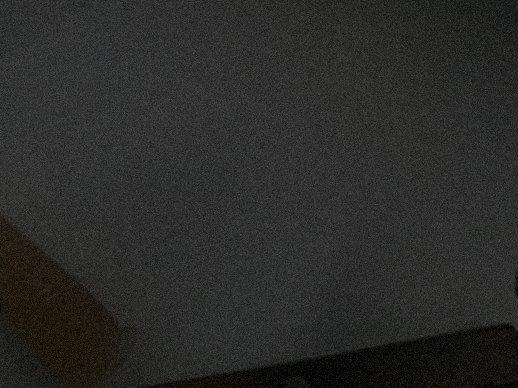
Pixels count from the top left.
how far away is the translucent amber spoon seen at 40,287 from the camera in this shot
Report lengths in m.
0.119 m.
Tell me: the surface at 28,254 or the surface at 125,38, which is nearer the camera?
The surface at 28,254.
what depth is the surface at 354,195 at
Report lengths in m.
0.175 m.
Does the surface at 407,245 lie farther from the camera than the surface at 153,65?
No.
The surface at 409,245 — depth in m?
0.168 m.
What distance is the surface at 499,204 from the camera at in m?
0.185 m.
